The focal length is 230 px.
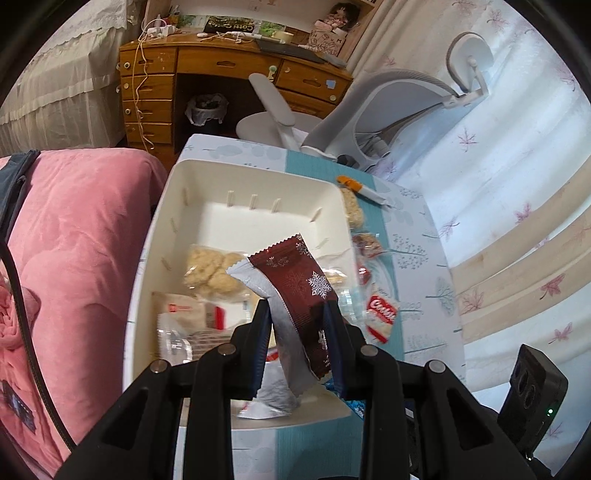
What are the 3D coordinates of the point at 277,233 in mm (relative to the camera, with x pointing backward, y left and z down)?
(-370, 28, -27)

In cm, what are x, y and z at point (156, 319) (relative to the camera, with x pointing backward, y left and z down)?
(-20.5, 14.9, 7.5)

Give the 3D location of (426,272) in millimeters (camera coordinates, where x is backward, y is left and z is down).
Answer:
(-460, -303, 50)

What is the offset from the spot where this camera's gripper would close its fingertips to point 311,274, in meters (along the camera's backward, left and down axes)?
(-0.003, -0.011, -0.021)

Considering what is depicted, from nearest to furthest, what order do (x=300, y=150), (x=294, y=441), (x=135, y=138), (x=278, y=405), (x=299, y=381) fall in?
(x=299, y=381) < (x=278, y=405) < (x=294, y=441) < (x=300, y=150) < (x=135, y=138)

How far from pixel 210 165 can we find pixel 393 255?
38.2 cm

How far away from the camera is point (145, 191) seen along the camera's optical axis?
0.535 m

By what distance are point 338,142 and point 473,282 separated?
0.516 meters

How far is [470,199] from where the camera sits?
0.451 meters

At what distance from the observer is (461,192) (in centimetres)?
48.5

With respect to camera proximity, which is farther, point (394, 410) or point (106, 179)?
point (106, 179)

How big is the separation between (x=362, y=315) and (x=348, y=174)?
0.372 meters

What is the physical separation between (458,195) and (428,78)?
32.7cm

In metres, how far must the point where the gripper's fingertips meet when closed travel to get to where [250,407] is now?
0.144

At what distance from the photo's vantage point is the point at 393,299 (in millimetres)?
372

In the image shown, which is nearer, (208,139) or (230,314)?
(230,314)

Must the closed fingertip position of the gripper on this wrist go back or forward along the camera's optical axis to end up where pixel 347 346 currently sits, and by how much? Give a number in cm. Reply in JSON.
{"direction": "back", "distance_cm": 4.7}

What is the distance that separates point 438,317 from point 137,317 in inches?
20.99

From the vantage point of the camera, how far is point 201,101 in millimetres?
1183

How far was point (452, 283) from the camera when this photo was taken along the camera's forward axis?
482 millimetres

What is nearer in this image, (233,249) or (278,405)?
(278,405)

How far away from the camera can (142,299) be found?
0.611ft

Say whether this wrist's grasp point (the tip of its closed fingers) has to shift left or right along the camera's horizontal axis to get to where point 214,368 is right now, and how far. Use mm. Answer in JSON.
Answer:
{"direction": "left", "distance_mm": 27}

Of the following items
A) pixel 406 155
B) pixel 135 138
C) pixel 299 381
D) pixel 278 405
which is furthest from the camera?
pixel 135 138

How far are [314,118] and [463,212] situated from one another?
2.702ft

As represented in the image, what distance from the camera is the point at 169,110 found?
2.979ft

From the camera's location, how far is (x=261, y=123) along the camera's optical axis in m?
0.823
